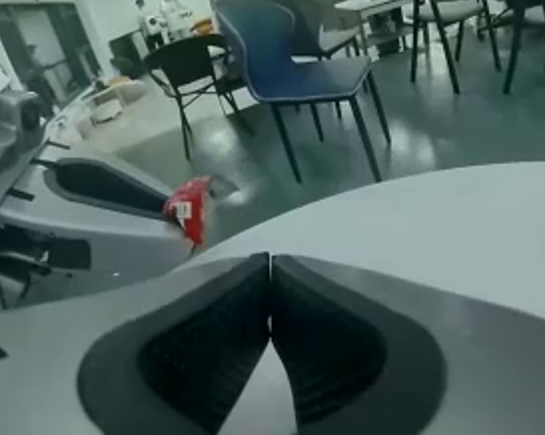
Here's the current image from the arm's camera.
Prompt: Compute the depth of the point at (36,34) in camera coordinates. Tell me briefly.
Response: Looks like 3.23 meters.

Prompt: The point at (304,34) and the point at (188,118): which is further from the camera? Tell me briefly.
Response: Farther: the point at (188,118)

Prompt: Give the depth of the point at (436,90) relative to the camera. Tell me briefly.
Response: About 1.68 meters.

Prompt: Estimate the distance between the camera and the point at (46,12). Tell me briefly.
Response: 3.42 meters, roughly.

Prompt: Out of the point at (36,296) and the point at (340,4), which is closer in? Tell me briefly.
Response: The point at (36,296) is closest.

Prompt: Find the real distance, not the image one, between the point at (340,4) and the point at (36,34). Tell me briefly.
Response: Roughly 4.45 meters.

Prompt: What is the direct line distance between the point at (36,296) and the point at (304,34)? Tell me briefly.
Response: I'd say 1.91 meters.

